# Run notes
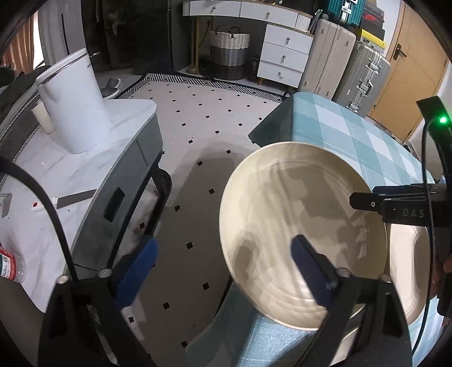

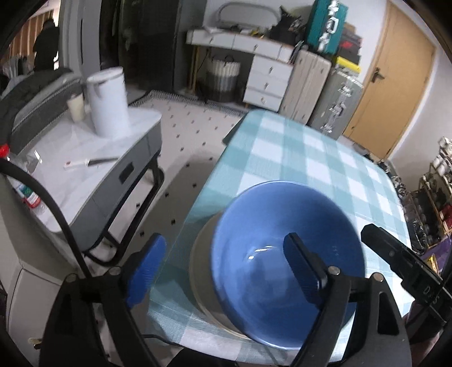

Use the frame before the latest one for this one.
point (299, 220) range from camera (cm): 16.5
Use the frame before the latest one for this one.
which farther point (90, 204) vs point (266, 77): point (266, 77)
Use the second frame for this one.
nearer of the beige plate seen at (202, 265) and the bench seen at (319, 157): beige plate
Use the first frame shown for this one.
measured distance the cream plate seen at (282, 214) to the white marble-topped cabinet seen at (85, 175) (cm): 36.1
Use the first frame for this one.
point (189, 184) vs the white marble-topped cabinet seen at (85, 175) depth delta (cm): 41.8
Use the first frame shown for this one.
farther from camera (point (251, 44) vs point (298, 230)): point (251, 44)
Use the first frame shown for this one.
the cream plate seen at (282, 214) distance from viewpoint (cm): 16.6
